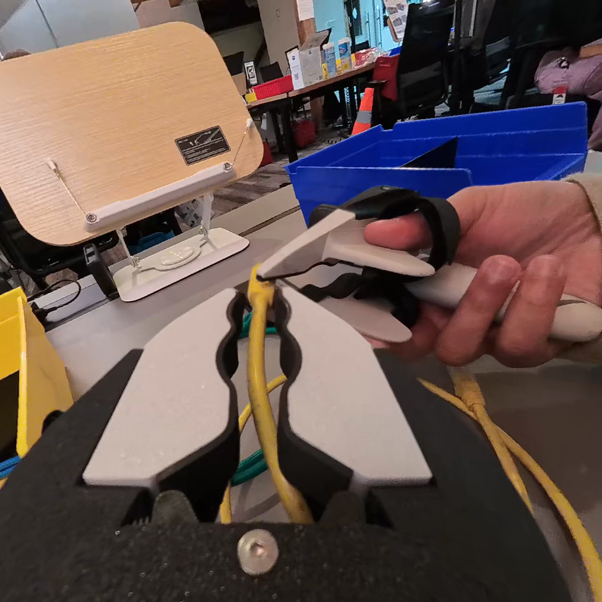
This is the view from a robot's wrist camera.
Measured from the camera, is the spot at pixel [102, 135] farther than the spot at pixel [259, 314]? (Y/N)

Y

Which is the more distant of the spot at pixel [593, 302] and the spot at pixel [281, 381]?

The more distant is the spot at pixel [281, 381].

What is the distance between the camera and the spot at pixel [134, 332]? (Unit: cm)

40.9 cm, roughly.

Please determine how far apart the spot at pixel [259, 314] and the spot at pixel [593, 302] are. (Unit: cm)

It comes to 16.8 cm.

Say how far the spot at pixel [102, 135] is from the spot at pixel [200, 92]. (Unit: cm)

approx 15.2 cm

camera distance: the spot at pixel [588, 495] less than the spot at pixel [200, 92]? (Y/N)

Y

